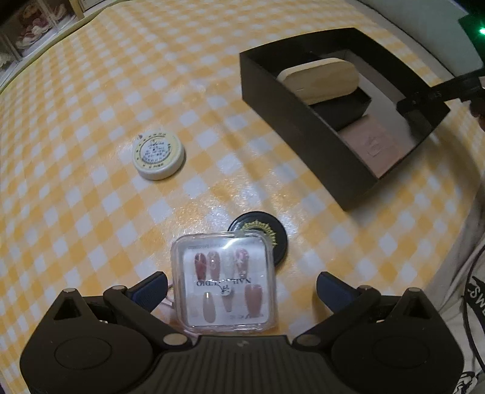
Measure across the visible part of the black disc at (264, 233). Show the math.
Actual span ~ 4.5 cm
Edge pixels: (240, 215), (286, 250)
Span in the image = sqrt((286 - 240)**2 + (250 - 215)**2) = 58 px
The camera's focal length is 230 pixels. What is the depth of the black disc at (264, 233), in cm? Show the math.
Distance from the camera = focal length * actual span / span in the image = 230 * 4.5 / 58 = 17.8 cm
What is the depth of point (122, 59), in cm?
24.6
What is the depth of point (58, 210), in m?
0.19
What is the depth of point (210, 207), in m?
0.20
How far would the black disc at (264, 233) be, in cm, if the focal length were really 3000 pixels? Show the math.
Distance from the camera = focal length * actual span / span in the image = 3000 * 4.5 / 58 = 232.8 cm
